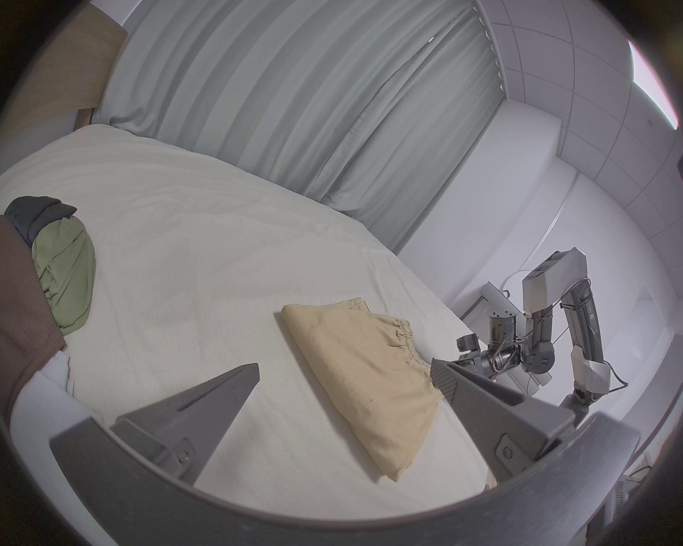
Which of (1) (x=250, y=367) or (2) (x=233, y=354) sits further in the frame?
(2) (x=233, y=354)

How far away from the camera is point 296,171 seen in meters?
1.09

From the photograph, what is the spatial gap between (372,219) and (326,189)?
57.5cm

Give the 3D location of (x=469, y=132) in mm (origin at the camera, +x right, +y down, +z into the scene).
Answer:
(1358, -1496, 1398)

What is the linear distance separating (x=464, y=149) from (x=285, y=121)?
1.88 m

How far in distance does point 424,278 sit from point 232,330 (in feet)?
7.07

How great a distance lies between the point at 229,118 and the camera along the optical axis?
669 millimetres

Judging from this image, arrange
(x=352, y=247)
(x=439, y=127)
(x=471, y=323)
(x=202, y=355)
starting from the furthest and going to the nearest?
(x=471, y=323)
(x=439, y=127)
(x=352, y=247)
(x=202, y=355)

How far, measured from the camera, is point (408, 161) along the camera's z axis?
4.481 feet

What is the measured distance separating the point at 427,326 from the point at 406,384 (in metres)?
0.36

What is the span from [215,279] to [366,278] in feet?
1.42

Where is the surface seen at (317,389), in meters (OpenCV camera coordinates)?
(-0.028, 0.142, 0.203)

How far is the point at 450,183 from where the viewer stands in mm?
1785

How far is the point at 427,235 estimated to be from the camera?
6.558 feet

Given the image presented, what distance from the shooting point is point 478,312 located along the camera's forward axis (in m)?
2.03

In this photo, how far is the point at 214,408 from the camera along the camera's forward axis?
5.1 centimetres

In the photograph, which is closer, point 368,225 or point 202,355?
point 202,355

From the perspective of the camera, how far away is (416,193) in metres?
1.68

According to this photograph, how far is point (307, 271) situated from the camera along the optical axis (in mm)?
412

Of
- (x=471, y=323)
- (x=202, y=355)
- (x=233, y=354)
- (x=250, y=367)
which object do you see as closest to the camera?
(x=250, y=367)

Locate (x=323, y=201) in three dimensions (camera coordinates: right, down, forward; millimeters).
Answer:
(-132, -550, 1339)

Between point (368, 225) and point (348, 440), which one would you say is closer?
point (348, 440)

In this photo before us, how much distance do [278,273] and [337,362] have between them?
0.20 meters
